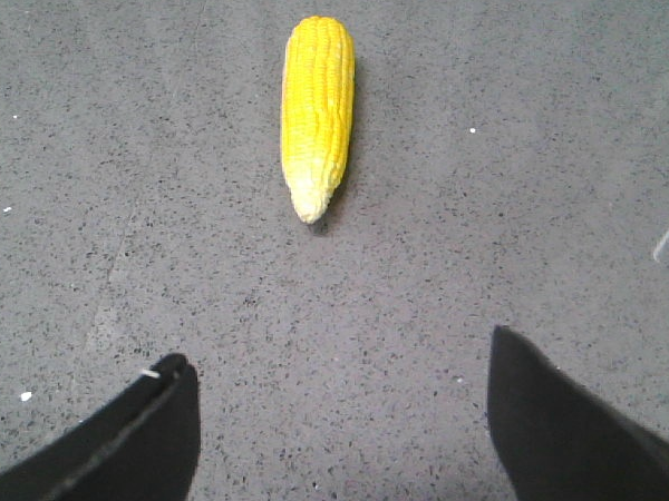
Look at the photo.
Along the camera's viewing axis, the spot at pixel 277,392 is 28 cm out.
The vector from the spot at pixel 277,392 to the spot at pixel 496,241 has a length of 16 cm.
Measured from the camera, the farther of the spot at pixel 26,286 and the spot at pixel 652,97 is the spot at pixel 652,97.
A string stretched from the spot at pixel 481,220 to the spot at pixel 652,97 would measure 20 cm.
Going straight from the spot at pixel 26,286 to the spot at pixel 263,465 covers 17 cm.
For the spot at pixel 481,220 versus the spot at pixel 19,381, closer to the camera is the spot at pixel 19,381.
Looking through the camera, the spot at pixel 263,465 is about 26 cm away.
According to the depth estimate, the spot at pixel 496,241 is 34 cm from the camera.
